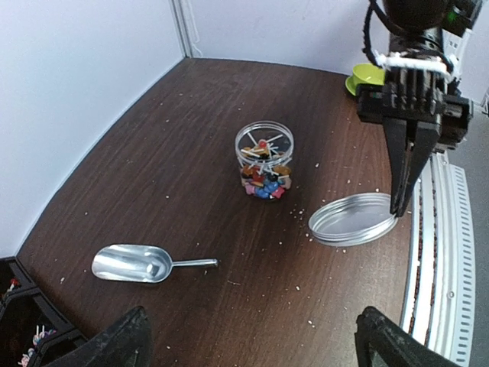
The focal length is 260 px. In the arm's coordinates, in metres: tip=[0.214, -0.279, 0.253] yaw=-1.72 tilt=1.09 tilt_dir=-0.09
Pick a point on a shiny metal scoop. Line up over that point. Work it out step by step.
Shiny metal scoop: pixel (127, 263)
Going straight down, the gripper lands at: (275, 349)
Gap right in the image ≈ -0.200 m
Gap up in the image ≈ 0.102 m
Image right, in the arm's axes = (cos(yaw), sin(yaw)) = (cos(-1.72), sin(-1.72)) = (-0.149, -0.989)
Image up, in the arm's axes = (-sin(yaw), cos(yaw)) = (0.989, -0.149)
Move = gap right × image right + gap up × image up = -0.200 × (-0.149, -0.989) + 0.102 × (0.989, -0.149) = (0.131, 0.183) m
Goal = tip + move = (0.214, -0.279) + (0.131, 0.183) = (0.345, -0.096) m
Distance to move = √(0.131² + 0.183²) = 0.225 m
Lined up already (within 0.02 m)? 0.225 ≥ 0.02, so no
